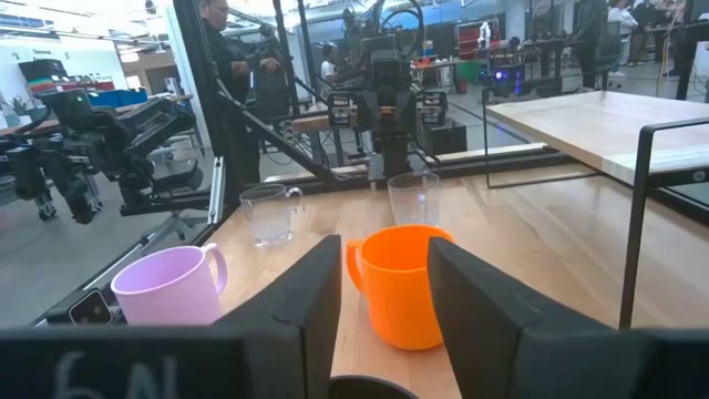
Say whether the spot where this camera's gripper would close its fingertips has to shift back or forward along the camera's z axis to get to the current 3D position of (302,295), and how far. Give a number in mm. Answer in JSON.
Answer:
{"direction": "back", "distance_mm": 41}

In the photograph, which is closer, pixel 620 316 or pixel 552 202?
pixel 620 316

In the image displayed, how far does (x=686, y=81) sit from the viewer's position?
8.295ft

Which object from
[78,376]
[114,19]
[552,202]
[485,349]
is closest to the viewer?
[78,376]

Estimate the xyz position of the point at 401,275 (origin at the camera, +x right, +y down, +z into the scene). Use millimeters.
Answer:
(36, 59, 277)

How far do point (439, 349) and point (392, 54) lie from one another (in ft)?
1.43

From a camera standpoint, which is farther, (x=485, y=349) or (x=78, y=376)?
(x=485, y=349)

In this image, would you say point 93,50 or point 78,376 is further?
point 93,50

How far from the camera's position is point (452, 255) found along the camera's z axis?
0.09 m

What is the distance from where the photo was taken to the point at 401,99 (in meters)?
0.55

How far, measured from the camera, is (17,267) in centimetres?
226.0

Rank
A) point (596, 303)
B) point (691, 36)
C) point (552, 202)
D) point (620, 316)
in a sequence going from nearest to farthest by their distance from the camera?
1. point (620, 316)
2. point (596, 303)
3. point (552, 202)
4. point (691, 36)

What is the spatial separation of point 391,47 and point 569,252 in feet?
1.28

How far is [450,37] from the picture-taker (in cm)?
297.9

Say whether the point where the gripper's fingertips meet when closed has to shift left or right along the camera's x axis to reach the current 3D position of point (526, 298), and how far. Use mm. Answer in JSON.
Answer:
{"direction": "right", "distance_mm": 22}

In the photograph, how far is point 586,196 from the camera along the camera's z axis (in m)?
0.56

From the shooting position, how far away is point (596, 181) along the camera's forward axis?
0.61m

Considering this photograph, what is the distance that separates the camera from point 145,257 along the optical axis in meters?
0.37

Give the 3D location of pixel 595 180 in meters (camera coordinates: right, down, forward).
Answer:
(0.416, -0.033, 0.615)

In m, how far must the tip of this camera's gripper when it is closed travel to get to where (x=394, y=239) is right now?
0.24

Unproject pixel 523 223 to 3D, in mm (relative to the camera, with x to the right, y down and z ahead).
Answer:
(241, 34, 510)

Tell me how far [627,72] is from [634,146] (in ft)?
11.55

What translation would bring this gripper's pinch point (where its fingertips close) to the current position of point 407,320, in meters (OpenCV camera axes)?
(0.033, 0.081, 0.186)

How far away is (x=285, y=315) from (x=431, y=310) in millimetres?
254

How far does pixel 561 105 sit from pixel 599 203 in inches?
6.15

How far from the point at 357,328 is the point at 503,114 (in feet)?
1.20

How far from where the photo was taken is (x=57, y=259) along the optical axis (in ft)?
7.46
